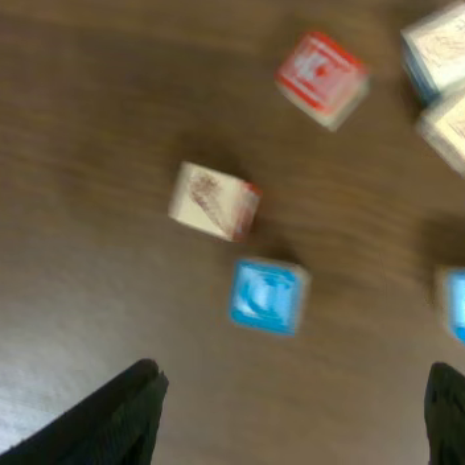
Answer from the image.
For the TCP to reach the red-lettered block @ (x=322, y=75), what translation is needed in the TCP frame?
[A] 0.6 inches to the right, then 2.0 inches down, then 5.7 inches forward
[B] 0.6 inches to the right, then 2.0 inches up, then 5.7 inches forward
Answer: [B]
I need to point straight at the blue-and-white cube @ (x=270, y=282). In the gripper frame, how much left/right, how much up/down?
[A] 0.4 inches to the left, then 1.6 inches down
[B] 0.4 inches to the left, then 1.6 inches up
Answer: [A]
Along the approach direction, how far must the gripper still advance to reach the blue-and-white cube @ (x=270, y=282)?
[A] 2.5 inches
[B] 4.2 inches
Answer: [B]
